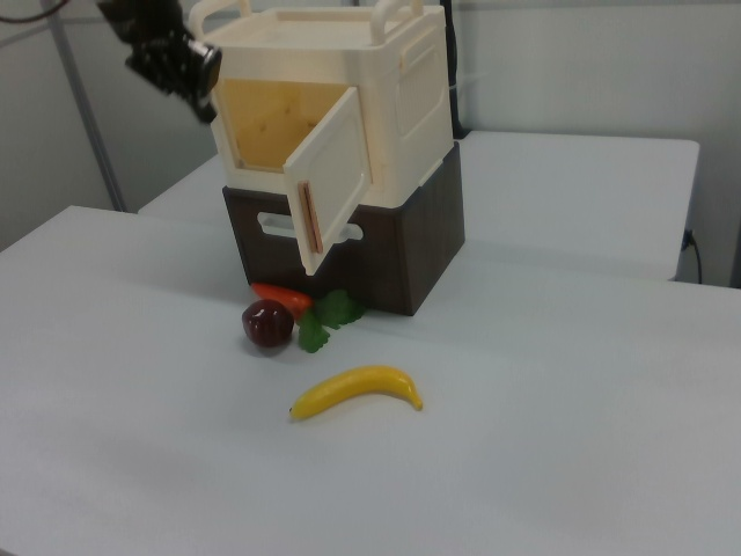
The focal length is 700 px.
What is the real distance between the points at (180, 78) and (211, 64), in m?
0.049
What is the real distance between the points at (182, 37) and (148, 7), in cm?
4.7
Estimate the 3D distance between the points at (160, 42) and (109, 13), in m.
0.060
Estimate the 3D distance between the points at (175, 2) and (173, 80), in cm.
9.1
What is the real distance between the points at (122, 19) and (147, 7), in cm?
2.9
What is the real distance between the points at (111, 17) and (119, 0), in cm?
2.0
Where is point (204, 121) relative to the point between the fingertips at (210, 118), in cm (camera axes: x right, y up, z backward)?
-0.4, -0.5, 1.1
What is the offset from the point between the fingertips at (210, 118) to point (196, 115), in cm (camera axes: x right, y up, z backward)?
-1.3, 0.1, 1.4
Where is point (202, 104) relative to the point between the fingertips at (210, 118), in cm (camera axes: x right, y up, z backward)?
-0.3, 1.0, 2.8
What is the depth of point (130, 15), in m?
0.697
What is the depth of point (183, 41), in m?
0.733
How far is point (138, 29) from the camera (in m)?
0.708
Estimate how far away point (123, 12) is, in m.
0.693
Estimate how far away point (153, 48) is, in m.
0.757
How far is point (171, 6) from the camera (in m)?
0.716
